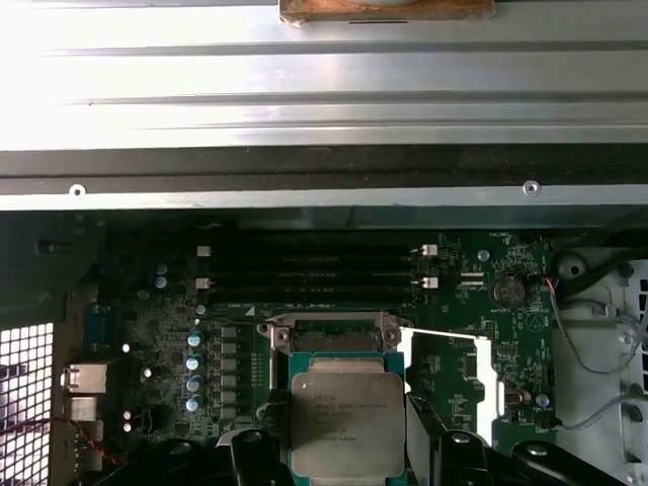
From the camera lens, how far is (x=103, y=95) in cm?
30.0

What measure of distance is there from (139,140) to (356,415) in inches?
10.09

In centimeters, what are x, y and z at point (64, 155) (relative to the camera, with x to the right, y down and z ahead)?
(-8.0, -2.9, 12.3)

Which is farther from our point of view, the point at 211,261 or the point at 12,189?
the point at 211,261

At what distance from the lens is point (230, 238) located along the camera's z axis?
0.884 feet

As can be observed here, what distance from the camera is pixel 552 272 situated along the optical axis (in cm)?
28.0

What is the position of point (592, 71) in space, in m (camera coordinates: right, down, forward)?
(0.200, -0.131, 0.295)

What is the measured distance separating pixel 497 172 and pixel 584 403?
9.33 inches

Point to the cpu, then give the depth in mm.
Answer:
[347, 411], 145 mm

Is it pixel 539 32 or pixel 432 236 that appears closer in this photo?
pixel 432 236

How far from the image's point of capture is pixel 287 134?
0.295m

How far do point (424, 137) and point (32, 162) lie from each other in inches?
9.58

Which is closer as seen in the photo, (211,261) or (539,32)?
(211,261)

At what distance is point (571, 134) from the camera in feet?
0.955

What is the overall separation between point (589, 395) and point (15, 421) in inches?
13.76

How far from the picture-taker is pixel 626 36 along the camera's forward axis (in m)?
0.296

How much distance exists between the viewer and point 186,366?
26.3 cm

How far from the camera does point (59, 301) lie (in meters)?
0.235
